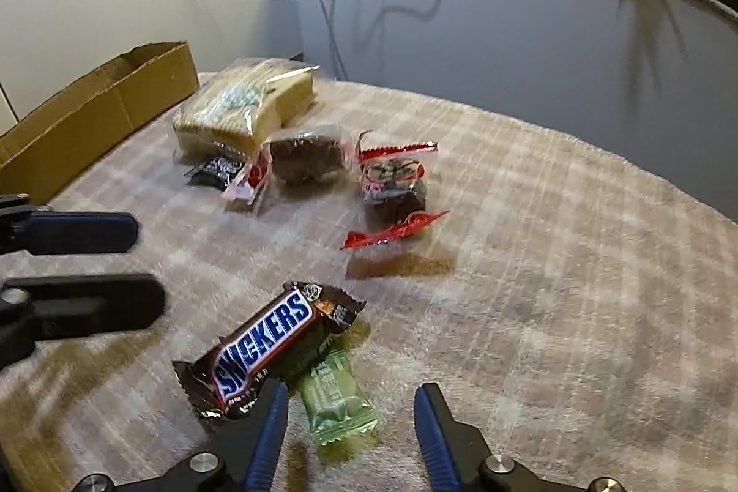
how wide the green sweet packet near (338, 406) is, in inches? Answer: ~0.9 inches
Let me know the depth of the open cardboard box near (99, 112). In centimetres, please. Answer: ~27.5 centimetres
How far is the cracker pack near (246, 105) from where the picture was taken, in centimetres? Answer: ~24.6 centimetres
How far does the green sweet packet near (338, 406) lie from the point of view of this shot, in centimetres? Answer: ~13.6 centimetres
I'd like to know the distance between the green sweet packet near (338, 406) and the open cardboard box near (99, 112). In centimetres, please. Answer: ~35.1 centimetres
